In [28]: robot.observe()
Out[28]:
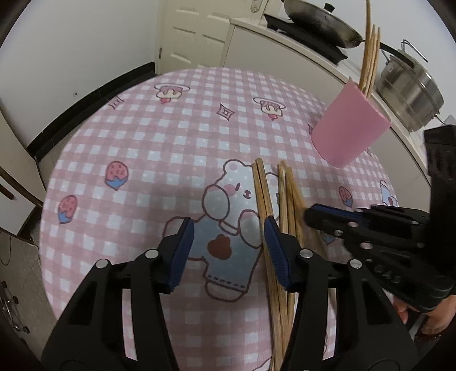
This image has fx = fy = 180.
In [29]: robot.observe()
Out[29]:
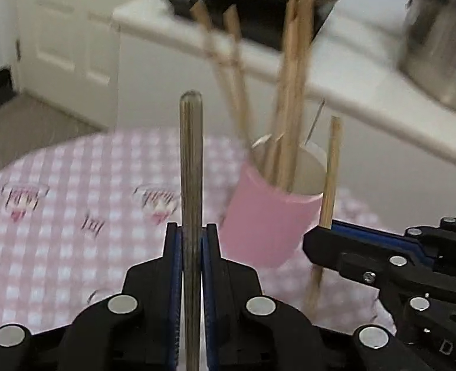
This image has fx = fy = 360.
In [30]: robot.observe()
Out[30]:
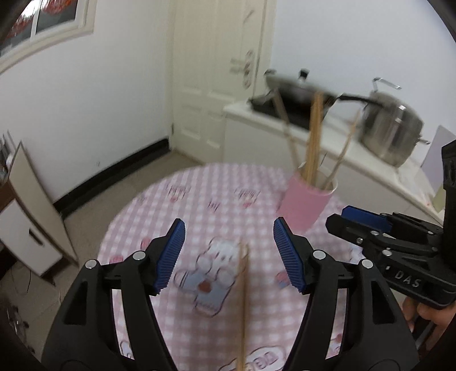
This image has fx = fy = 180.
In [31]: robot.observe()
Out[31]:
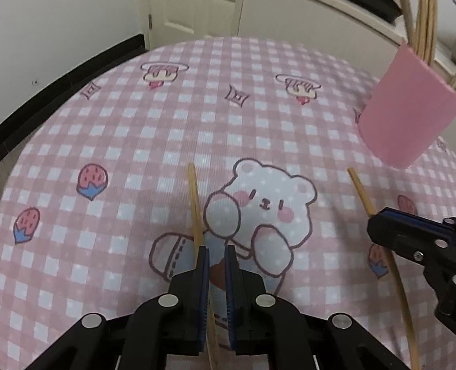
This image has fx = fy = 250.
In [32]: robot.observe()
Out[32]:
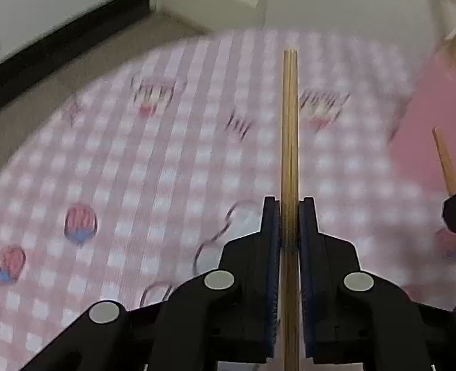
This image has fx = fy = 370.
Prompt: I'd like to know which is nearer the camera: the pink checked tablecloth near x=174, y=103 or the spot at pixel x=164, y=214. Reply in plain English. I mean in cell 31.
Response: The spot at pixel x=164, y=214 sits closer.

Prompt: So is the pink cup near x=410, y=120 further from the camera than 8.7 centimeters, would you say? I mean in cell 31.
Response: Yes

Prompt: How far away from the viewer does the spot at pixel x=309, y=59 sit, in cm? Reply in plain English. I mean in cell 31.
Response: The depth is 29.2 centimeters.

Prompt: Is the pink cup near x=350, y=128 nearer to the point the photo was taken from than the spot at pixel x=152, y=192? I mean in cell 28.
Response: No

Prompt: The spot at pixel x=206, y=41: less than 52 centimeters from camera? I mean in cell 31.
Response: Yes

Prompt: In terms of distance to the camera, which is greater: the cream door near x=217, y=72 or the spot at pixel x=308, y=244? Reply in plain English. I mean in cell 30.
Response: Farther: the cream door near x=217, y=72

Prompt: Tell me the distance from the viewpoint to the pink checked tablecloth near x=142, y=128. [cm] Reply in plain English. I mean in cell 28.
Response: I'd estimate 17.7 centimeters.

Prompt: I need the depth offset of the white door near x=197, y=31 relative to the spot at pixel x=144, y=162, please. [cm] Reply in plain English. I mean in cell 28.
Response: About 74.0 centimeters further away.

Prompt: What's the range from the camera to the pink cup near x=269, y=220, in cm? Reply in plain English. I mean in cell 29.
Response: Around 30.6 centimeters.

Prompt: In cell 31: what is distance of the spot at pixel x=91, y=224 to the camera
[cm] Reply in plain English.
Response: It's roughly 14.9 centimeters from the lens.

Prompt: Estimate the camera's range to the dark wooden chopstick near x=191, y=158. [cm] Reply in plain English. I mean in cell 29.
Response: Estimated at 10.2 centimeters.

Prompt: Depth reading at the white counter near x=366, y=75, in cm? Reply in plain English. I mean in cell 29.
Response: I'd say 59.5 centimeters.

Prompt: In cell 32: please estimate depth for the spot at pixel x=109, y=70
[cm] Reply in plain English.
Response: About 140.5 centimeters from the camera.

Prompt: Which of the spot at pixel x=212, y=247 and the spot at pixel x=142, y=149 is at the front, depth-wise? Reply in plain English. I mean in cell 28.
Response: The spot at pixel x=212, y=247, by the look of it.

